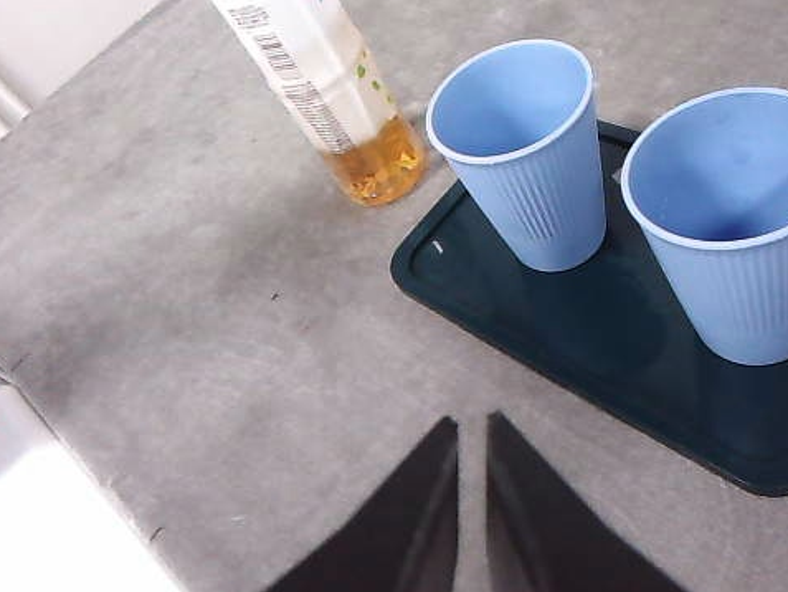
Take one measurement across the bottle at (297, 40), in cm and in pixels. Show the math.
Physical span ≈ 5.7 cm
Edge pixels: (259, 66), (343, 10)
Span in the image = √((343 - 259)² + (66 - 10)²) = 101 px
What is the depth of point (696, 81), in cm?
47.5
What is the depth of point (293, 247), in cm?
52.0
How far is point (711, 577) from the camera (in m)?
0.31
